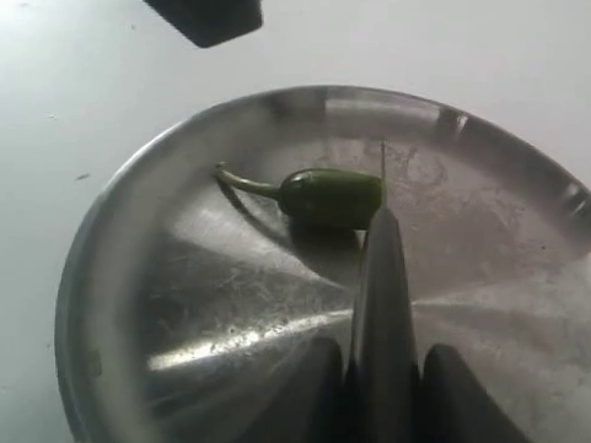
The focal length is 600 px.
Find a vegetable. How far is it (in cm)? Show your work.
Location: (321, 196)
Edges: (244, 191), (381, 202)
Size in the image = sqrt((381 - 244)^2 + (202 - 191)^2) = 137 px
True size: about 6.5 cm
Distance = focal length * true size / size in the image = 600 * 6.5 / 137 = 28.5 cm
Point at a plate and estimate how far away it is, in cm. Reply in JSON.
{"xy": [193, 288], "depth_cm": 24.5}
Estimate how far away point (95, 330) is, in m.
0.221
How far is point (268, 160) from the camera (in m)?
0.296
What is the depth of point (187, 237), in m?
0.259
